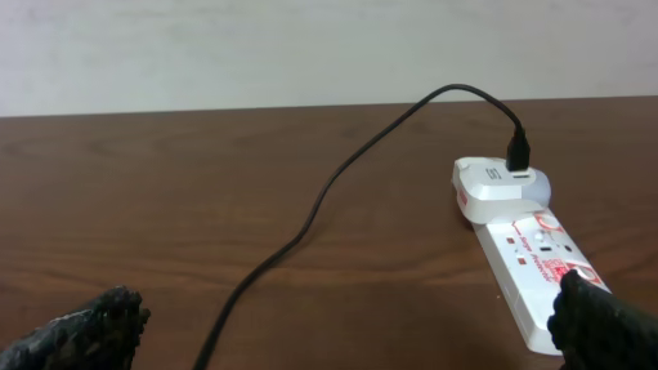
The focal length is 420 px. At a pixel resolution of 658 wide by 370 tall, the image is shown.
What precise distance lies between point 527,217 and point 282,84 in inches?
15.41

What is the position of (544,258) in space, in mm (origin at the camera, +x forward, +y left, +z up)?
(304, -157, -53)

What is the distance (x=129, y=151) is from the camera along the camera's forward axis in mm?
535

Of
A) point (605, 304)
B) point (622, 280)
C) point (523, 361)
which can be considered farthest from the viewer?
point (622, 280)

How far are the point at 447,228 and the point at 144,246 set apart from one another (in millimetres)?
272

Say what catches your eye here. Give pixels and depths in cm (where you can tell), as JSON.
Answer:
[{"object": "socket", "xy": [528, 262], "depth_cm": 30.2}, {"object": "cable", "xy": [314, 214]}]

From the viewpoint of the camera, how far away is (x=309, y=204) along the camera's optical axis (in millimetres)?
418

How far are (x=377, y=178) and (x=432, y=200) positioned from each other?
0.218 ft

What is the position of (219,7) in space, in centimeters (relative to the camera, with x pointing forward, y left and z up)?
(54.6, 14.5, 23.6)

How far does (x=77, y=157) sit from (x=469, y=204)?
47.1cm

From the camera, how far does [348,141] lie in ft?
1.733

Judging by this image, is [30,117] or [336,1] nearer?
[336,1]

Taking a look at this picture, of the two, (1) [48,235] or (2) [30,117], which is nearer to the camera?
(1) [48,235]

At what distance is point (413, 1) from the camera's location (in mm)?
540

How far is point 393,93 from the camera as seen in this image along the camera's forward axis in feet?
2.005

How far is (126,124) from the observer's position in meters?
0.605

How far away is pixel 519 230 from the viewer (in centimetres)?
33.0

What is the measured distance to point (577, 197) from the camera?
0.406m
